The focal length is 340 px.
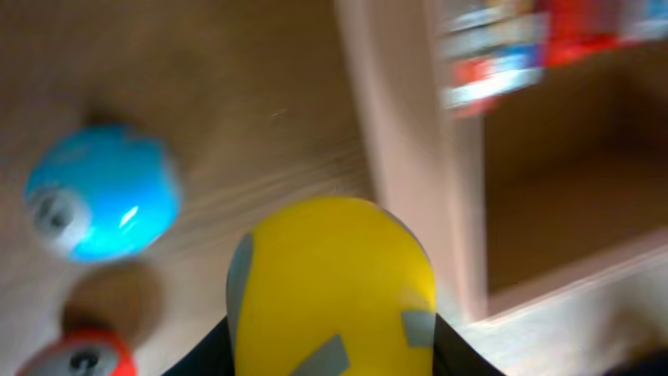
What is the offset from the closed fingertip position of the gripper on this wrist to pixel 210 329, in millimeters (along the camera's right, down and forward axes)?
(-86, 64, 139)

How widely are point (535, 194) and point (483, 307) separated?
0.367ft

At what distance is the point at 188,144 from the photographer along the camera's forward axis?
190mm

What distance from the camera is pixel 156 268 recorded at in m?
0.210

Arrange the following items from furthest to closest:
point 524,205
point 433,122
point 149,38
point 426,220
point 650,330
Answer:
point 650,330, point 524,205, point 149,38, point 426,220, point 433,122

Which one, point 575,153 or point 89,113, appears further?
point 575,153

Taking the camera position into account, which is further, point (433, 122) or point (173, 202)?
point (173, 202)

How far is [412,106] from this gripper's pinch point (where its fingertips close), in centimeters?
8.6

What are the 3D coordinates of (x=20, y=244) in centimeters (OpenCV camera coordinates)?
(-17.6, 3.1, 18.8)

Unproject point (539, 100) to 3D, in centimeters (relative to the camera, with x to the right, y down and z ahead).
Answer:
(13.7, -5.9, 22.6)

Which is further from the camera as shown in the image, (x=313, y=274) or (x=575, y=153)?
(x=575, y=153)

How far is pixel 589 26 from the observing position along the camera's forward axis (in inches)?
5.77

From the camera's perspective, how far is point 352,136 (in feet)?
0.686

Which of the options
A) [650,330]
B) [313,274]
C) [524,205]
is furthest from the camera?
[650,330]

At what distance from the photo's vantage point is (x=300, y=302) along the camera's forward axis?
0.199ft

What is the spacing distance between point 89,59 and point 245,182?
0.323 ft

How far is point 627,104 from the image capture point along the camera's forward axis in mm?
235

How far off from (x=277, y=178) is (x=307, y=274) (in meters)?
0.151

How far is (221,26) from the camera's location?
173 millimetres

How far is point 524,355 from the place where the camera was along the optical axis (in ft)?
1.100

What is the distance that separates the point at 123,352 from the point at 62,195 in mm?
121

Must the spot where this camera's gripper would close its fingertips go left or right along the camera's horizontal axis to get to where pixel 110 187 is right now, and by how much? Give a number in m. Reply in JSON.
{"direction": "left", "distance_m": 0.094}

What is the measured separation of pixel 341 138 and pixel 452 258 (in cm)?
10.2

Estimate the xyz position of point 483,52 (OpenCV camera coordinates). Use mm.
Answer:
(58, -53, 131)

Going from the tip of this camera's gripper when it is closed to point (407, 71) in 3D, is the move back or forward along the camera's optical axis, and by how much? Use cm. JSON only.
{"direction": "forward", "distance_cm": 4.2}

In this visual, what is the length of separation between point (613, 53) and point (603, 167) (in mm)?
76

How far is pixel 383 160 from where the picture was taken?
220 millimetres
